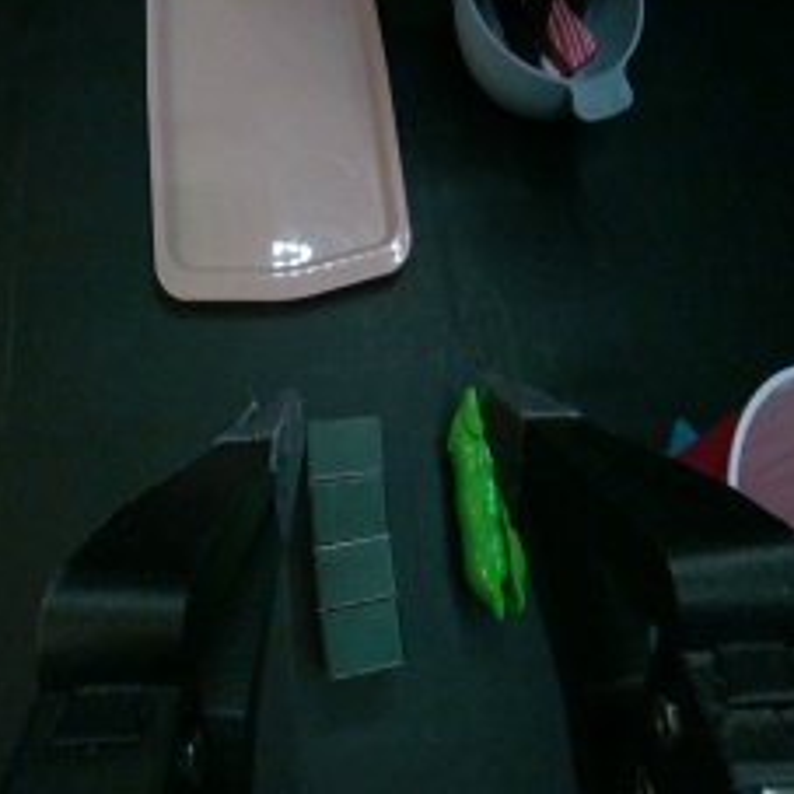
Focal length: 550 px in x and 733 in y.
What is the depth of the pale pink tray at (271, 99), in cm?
31.3
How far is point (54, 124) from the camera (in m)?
0.301
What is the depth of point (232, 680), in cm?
10.3
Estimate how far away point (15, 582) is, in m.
0.236
